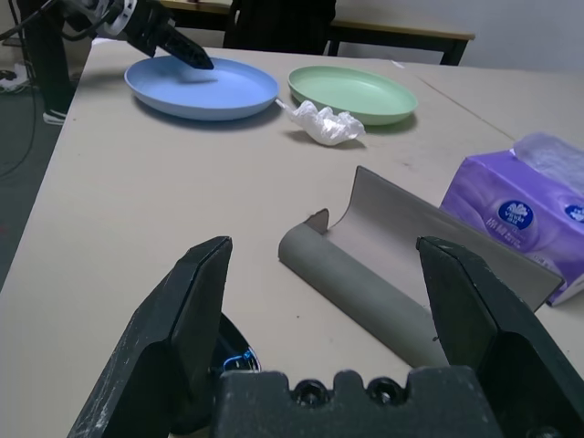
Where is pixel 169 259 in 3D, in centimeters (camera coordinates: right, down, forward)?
(-8.2, 2.8, 24.9)

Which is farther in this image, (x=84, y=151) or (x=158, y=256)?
(x=84, y=151)

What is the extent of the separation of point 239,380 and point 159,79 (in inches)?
20.07

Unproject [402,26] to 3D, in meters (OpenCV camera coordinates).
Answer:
(0.412, -0.690, 1.291)

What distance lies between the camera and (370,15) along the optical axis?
1.345 meters

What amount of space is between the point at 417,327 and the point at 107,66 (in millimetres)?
535

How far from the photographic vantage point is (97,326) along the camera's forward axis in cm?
20.1

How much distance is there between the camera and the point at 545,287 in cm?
22.4

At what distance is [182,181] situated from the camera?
0.324 meters

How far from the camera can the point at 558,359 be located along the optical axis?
0.232 feet

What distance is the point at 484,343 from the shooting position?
3.25 inches

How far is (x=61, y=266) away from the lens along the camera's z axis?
0.229 m

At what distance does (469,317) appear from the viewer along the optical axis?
0.089 metres

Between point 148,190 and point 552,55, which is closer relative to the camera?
point 148,190

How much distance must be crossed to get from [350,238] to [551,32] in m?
1.528

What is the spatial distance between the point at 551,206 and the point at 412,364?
0.163 m

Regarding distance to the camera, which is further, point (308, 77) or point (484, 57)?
point (484, 57)

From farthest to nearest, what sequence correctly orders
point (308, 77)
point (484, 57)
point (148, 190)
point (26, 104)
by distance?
point (26, 104) > point (484, 57) > point (308, 77) > point (148, 190)

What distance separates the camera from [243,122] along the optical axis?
0.441 m

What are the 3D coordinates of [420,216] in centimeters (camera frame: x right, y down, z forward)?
(9.7, -0.2, 26.6)

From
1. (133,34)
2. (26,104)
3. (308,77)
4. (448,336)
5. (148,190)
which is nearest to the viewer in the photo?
(448,336)

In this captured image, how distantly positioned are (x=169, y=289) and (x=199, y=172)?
25.9 cm

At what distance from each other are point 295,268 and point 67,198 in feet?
0.610
